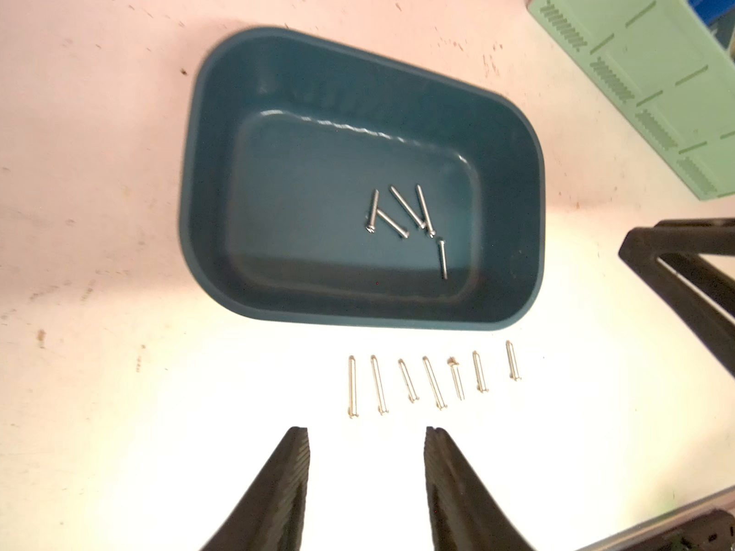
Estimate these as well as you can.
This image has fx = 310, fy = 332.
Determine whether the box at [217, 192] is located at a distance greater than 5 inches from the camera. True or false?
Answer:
true
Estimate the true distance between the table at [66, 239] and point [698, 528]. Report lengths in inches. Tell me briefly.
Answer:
Estimated: 25.3 inches.
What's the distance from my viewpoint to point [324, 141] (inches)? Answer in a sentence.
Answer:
That's 9.9 inches.
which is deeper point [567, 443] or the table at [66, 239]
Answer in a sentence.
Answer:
I think point [567, 443].
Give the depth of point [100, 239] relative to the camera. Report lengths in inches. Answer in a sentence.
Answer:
Point [100, 239] sits about 8.0 inches away.
